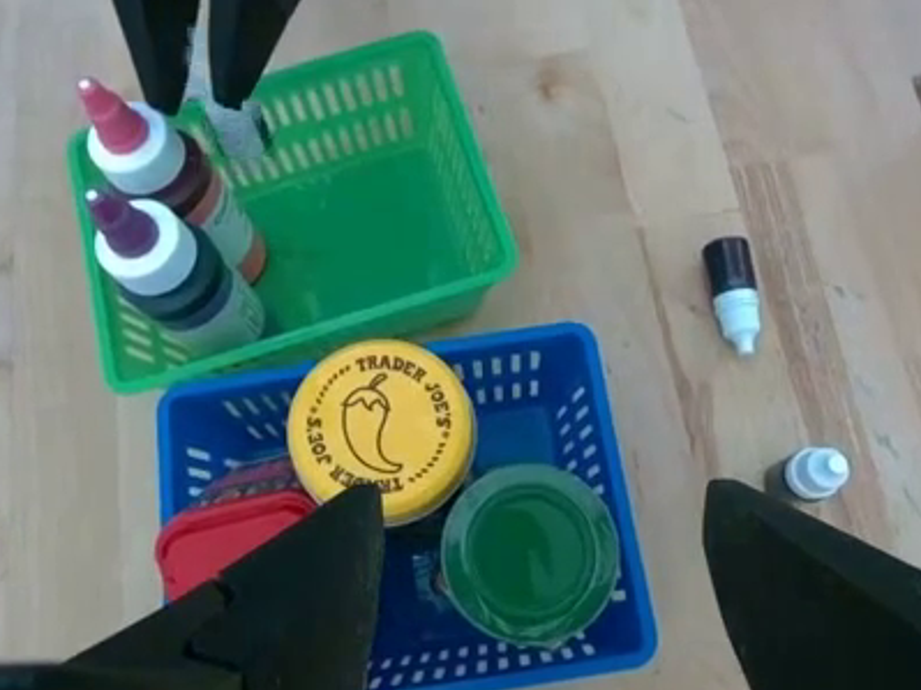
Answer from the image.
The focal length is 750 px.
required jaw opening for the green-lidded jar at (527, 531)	4.3 cm.
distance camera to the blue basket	27.4 cm.
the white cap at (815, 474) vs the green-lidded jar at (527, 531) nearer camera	The green-lidded jar.
